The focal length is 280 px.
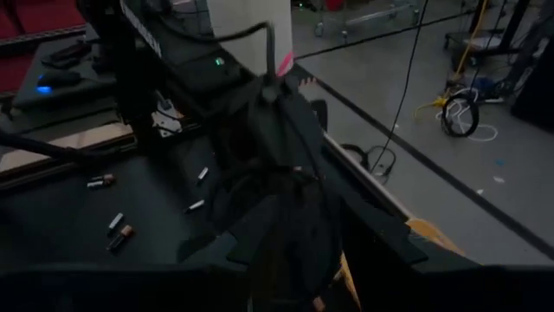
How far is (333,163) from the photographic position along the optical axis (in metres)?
0.616

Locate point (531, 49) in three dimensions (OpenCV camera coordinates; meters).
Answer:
(1.890, -0.804, 2.093)

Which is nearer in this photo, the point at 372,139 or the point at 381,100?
the point at 372,139

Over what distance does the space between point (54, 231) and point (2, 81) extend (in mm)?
2316

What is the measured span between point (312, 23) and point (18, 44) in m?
3.256

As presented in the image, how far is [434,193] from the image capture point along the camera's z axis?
5.243 ft

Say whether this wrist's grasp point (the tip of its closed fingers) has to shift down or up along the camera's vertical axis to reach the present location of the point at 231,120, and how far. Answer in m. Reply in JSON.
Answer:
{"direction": "up", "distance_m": 0.050}

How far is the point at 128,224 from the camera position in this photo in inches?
20.94

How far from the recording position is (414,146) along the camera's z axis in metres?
1.911

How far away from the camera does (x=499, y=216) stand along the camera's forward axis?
145.6 cm

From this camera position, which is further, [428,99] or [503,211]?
[428,99]

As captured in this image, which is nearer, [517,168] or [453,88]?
[517,168]

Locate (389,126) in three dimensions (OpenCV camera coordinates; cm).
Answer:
(81.8, -23.0, 209.5)

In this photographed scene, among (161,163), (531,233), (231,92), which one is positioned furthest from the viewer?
(531,233)

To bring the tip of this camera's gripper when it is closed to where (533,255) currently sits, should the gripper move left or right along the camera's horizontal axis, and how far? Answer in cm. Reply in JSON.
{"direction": "right", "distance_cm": 116.3}

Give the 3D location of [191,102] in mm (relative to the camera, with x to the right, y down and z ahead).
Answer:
(-83, -51, 265)

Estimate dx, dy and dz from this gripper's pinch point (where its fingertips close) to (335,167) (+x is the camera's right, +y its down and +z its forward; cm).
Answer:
(11.0, 0.5, 49.9)

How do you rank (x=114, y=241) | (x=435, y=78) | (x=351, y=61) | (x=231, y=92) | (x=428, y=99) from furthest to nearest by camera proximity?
(x=351, y=61)
(x=435, y=78)
(x=428, y=99)
(x=114, y=241)
(x=231, y=92)

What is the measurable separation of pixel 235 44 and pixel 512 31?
10.517ft

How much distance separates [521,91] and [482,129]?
16.17 inches

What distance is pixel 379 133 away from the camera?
6.692 ft

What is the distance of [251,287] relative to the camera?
0.061m

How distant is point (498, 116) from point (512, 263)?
4.215 ft

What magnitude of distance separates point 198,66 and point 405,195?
1.578 meters

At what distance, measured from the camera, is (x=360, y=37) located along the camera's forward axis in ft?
11.341

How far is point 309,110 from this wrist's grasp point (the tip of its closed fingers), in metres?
0.144

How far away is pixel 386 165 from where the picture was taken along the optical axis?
5.885 feet
